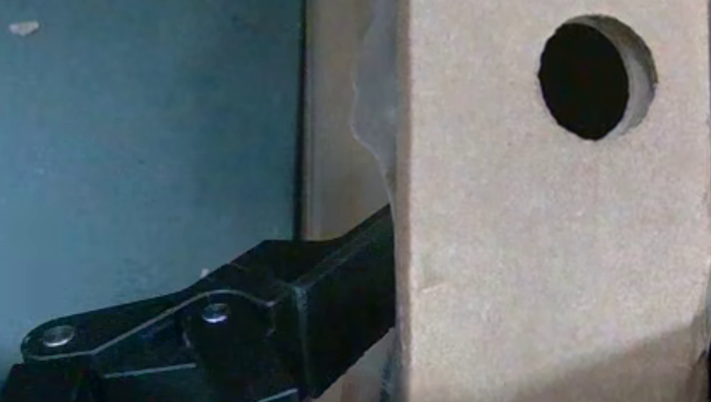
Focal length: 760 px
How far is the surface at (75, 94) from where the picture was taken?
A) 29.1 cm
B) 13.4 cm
A)

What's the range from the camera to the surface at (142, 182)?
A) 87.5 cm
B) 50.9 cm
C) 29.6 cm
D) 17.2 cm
C)

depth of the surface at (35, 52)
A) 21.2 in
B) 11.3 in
B)

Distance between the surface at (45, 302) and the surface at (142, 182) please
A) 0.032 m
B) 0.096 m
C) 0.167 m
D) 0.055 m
D)

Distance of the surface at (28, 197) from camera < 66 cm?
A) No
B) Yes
B)

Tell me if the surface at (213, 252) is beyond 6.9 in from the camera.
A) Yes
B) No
A)

